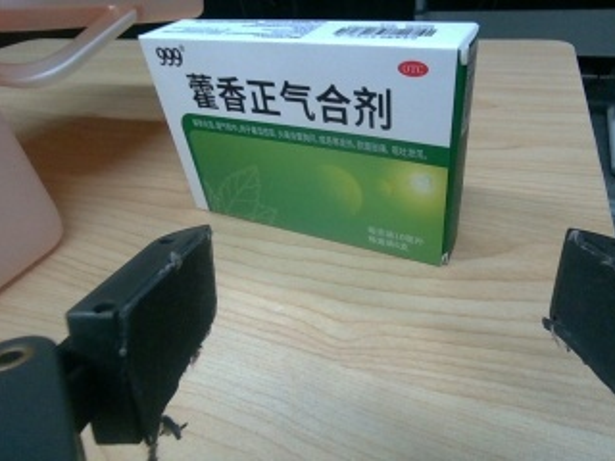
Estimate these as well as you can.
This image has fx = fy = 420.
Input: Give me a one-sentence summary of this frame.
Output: A green and white medicine box with Chinese text stands on a light wood-look surface, with black gripper fingers in the foreground and a pink plastic object at the left.
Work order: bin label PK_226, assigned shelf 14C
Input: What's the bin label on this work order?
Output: It's PK_226
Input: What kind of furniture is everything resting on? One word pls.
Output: Table
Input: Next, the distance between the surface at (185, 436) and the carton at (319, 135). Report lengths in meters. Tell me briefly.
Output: Roughly 0.119m in a straight line.
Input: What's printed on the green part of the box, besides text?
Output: It has a faint leaf outline and glowing yellow-green circles.
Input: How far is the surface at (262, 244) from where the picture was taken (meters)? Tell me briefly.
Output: Roughly 0.208m from the viewpoint.
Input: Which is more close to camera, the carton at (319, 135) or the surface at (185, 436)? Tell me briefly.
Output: The surface at (185, 436).
